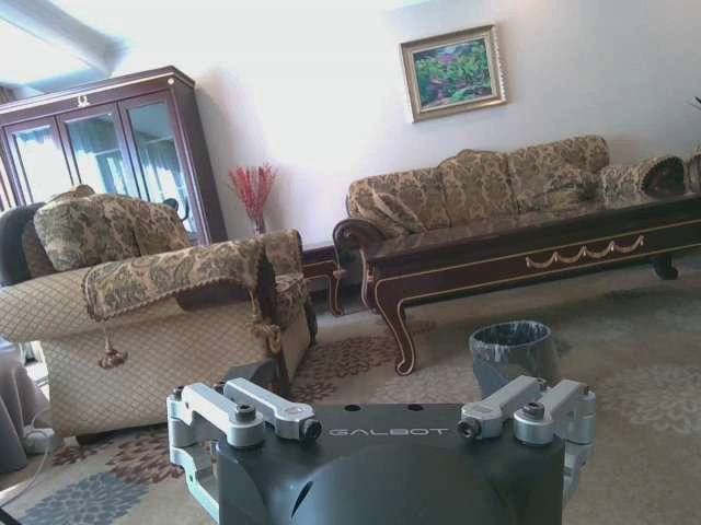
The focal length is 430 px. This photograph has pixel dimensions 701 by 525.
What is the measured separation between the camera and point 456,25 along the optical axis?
3521 millimetres

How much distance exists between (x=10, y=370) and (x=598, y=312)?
2.53 m

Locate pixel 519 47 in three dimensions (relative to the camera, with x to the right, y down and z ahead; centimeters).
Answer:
(137.2, -181.6, 351.3)

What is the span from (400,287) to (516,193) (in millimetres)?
2053

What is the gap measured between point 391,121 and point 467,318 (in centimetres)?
199.3

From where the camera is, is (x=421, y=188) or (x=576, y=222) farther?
(x=421, y=188)

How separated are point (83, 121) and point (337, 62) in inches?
82.29

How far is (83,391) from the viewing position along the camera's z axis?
1.60m

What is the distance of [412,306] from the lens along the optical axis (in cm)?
278.8

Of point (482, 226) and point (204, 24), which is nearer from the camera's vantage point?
point (482, 226)

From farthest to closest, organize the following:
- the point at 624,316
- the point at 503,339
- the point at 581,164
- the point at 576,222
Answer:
1. the point at 581,164
2. the point at 624,316
3. the point at 576,222
4. the point at 503,339

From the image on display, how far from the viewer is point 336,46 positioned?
3.59m

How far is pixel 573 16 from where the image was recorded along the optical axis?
346.4 centimetres

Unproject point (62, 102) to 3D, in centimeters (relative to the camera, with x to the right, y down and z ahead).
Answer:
(-224.6, -129.4, 331.9)

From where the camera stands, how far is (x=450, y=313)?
2.56m

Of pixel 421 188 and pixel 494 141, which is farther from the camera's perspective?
pixel 494 141

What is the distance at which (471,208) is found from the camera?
3360 mm

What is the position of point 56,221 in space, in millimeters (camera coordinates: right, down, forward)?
(-1061, -169, 1534)

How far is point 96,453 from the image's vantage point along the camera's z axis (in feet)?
5.14

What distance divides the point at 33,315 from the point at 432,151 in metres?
3.05

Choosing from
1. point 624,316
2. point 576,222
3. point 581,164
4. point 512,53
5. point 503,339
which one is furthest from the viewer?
point 512,53

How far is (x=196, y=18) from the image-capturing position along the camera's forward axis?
351.2cm

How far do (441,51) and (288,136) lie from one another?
1.45 meters
